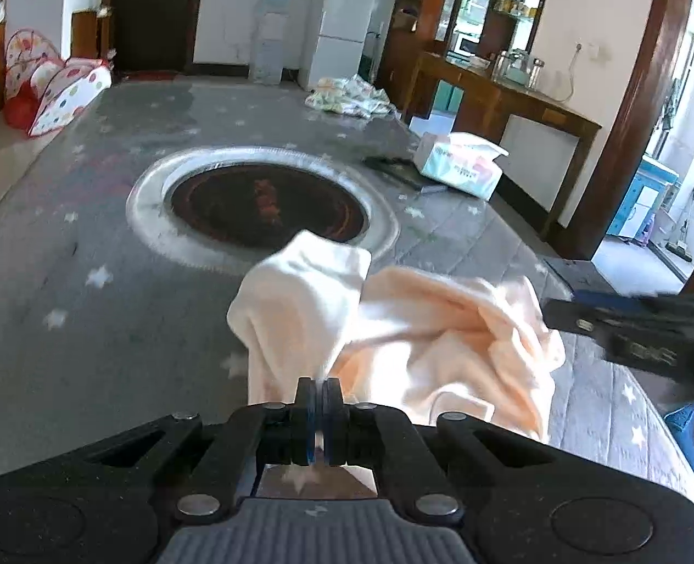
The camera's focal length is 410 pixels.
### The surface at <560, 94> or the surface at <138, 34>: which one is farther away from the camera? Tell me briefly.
It's the surface at <138, 34>.

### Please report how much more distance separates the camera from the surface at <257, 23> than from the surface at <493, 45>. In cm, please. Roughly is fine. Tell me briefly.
Just about 89 centimetres.

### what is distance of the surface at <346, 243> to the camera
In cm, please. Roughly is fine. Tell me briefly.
Roughly 42 centimetres from the viewpoint.

